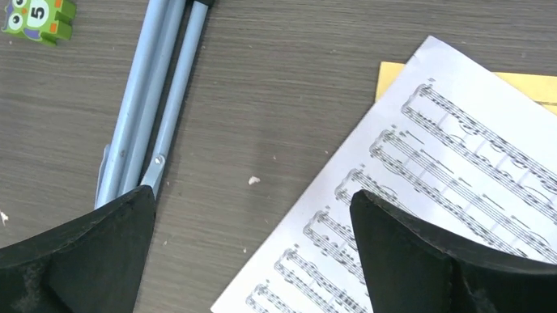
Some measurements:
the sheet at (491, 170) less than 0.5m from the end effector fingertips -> yes
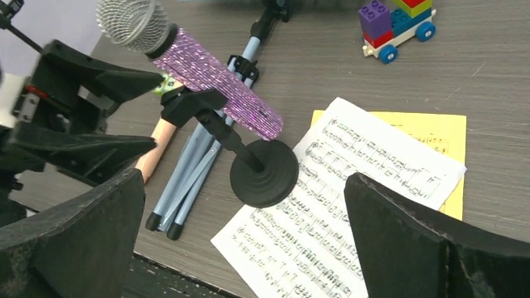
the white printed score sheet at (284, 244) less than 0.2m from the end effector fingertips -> no
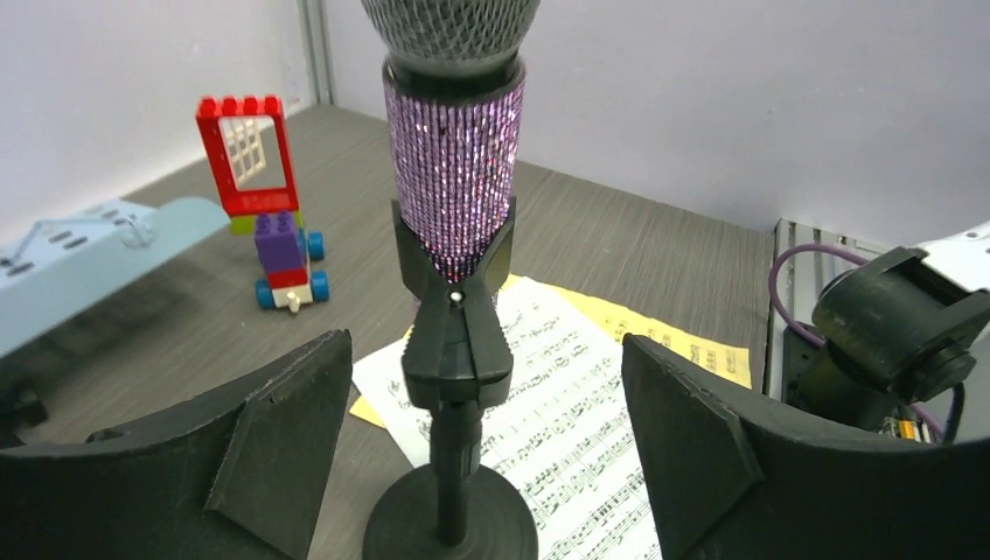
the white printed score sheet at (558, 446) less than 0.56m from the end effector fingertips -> yes
